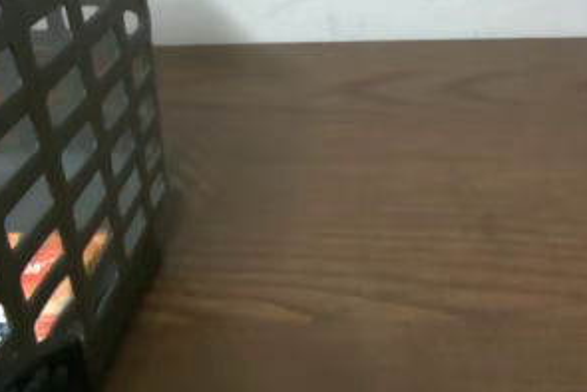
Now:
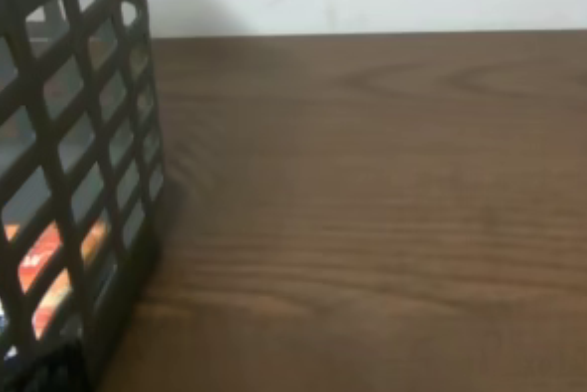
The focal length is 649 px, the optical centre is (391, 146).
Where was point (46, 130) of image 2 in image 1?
[50, 138]
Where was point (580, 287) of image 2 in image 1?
[579, 294]
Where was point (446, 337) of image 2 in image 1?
[446, 344]
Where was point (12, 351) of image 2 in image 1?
[14, 356]
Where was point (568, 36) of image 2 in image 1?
[567, 44]
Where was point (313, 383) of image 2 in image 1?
[313, 390]
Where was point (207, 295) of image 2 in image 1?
[208, 302]
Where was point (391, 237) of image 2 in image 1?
[391, 245]
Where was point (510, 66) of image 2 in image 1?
[510, 74]
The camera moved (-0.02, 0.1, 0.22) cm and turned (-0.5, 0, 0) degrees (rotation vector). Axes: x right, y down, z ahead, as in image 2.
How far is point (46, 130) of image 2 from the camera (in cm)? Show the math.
Same point in image 1: (50, 138)
Lens distortion: small
Corrected for the turn = (50, 138) rotated by (0.5, 0, 0) degrees = (50, 132)
Shift in x = 50 - 46 = 4 px, too small to triangulate
Depth ≈ 20.9 cm
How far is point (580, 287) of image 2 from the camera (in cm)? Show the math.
Same point in image 1: (579, 294)
Lens distortion: small
Corrected for the turn = (579, 294) rotated by (0.5, 0, 0) degrees = (579, 288)
Shift in x = 579 - 580 = -1 px, too small to triangulate
Depth ≈ 33.0 cm
